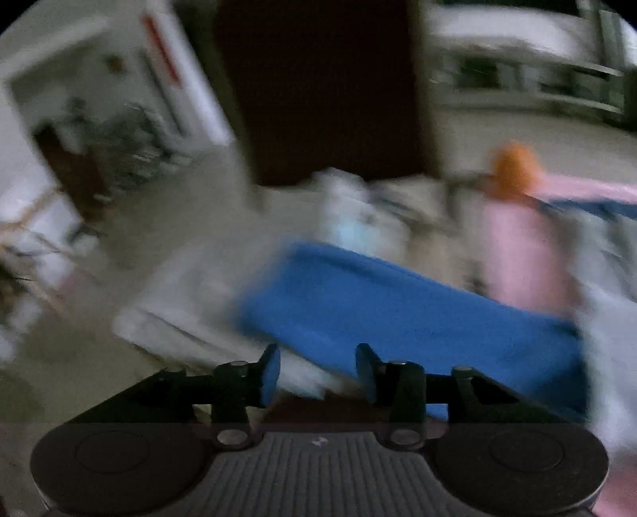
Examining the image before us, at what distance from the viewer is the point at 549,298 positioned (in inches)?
11.25

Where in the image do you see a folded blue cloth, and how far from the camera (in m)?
[398, 318], 0.223 m

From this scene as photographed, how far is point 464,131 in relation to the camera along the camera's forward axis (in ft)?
5.091

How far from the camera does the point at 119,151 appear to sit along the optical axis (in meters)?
3.283

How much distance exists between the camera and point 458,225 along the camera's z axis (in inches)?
16.43

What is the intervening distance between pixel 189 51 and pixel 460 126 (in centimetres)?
302.9

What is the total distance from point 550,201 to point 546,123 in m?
1.806

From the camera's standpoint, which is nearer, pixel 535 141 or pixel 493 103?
pixel 535 141

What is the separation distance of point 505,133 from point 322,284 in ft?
6.179

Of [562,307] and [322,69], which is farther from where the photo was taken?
[322,69]

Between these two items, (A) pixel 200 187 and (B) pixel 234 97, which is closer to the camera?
(B) pixel 234 97

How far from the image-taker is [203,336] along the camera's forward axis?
22.4 centimetres

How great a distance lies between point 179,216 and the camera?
2.008 metres

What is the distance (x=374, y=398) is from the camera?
0.102m

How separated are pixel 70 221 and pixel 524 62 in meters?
4.148

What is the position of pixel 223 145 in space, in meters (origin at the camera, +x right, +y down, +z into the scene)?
(-1.186, -1.630, 3.223)

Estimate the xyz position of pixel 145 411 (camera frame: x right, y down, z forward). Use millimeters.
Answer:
(-47, 35, 63)

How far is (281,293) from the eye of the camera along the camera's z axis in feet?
0.743
